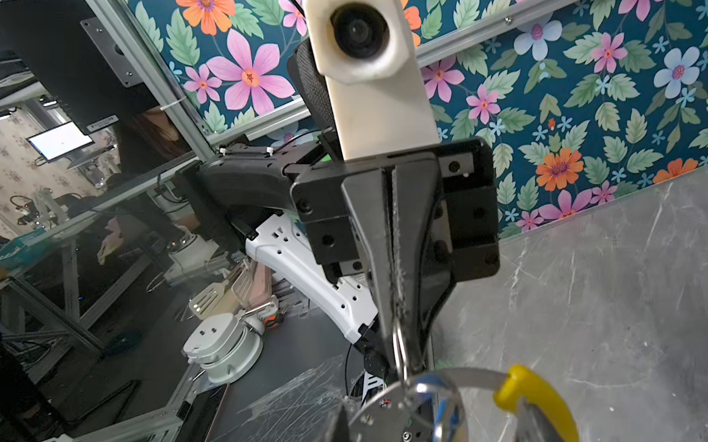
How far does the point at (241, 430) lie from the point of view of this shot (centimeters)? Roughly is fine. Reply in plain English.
The range from the camera to the point at (241, 430) is 65 cm.

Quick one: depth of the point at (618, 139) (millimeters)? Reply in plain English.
The point at (618, 139) lies at roughly 630 mm from the camera.

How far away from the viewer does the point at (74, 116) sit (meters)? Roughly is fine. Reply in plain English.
From the lens, the point at (74, 116) is about 0.77 m away.

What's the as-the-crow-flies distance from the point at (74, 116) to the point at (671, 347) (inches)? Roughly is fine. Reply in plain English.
Straight-line distance, the point at (74, 116) to the point at (671, 347): 41 in.

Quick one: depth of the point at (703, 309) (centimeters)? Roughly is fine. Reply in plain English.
The point at (703, 309) appears at a camera distance of 38 cm.

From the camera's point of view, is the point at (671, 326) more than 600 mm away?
no

